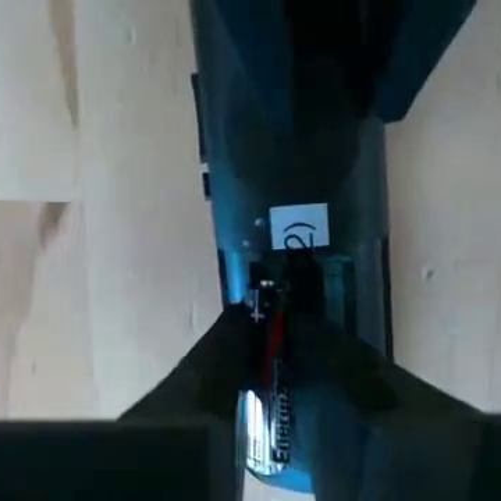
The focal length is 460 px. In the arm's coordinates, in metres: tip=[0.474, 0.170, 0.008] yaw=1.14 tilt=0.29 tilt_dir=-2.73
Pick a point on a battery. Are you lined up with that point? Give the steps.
Battery: pixel (267, 409)
Spot straight below the gripper: (268, 329)
Offset right in the image ≈ 0.002 m
Offset up in the image ≈ -0.012 m
Image right, in the arm's axes = (cos(yaw), sin(yaw)) = (cos(1.14), sin(1.14)) = (0.418, 0.909)
Image up, in the arm's axes = (-sin(yaw), cos(yaw)) = (-0.909, 0.418)
Move = offset right × image right + offset up × image up = 0.002 × (0.418, 0.909) + (-0.012) × (-0.909, 0.418) = (0.012, -0.003) m
Goal = tip + move = (0.474, 0.170) + (0.012, -0.003) = (0.486, 0.167) m
Distance to move = √(0.012² + (-0.003)²) = 0.012 m
Lined up (within 0.02 m)? 0.012 < 0.02, so yes
